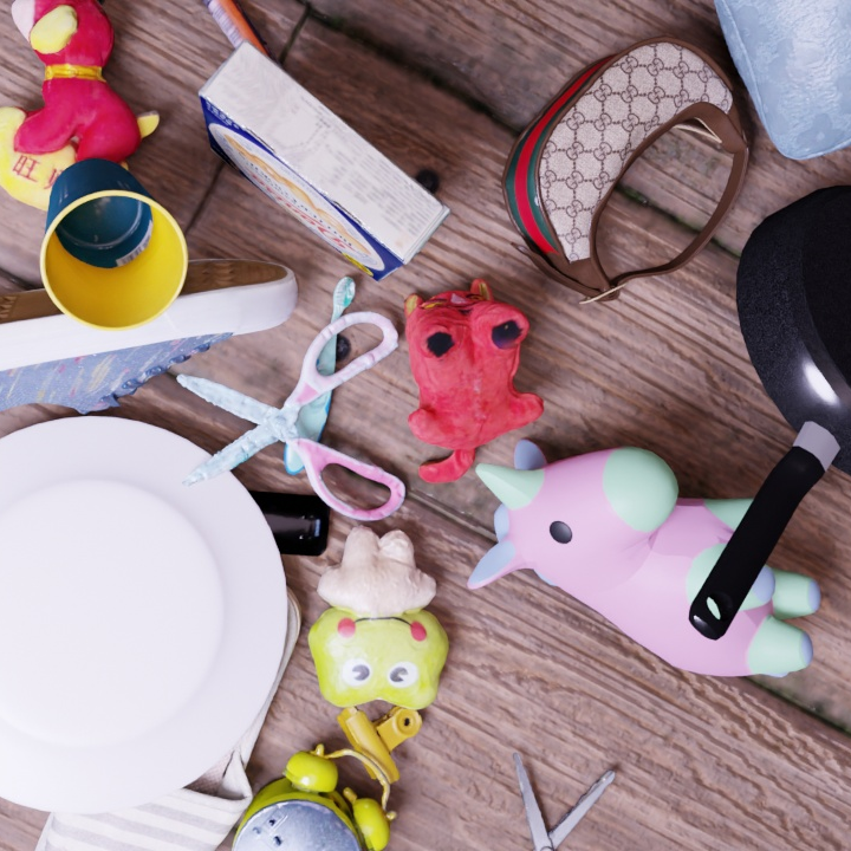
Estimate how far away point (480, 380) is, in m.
0.657
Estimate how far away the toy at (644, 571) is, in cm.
68.2
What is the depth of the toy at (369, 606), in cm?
70.3
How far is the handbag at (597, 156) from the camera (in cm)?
70.1
